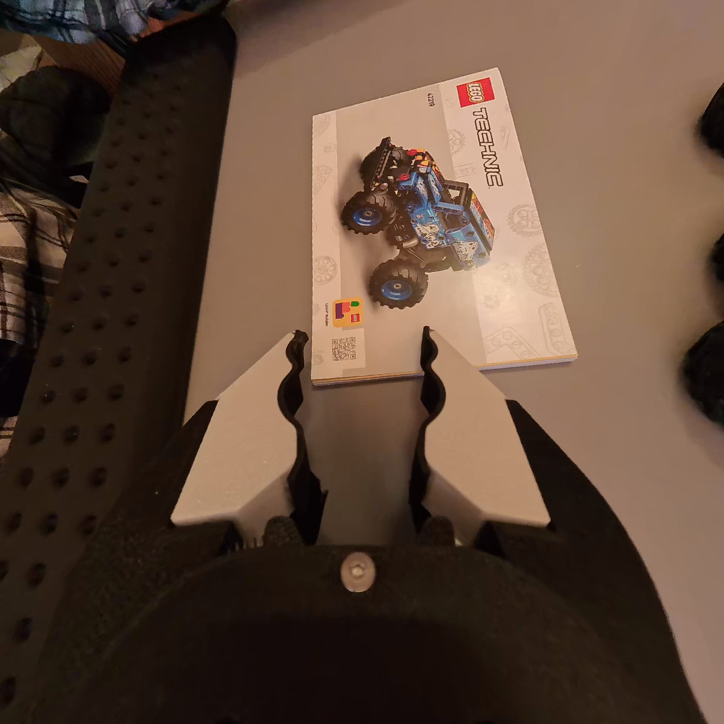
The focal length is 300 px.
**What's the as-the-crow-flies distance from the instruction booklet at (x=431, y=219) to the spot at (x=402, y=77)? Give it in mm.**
About 124 mm.

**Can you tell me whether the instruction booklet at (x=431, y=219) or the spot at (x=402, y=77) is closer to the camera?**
That would be the instruction booklet at (x=431, y=219).

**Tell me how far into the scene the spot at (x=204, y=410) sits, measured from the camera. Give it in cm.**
Approximately 8.6 cm.

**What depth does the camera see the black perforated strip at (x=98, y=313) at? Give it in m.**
It's 0.182 m away.

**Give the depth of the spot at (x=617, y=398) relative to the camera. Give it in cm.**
It's 13.2 cm away.

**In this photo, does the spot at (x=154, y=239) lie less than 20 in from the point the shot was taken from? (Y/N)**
Y

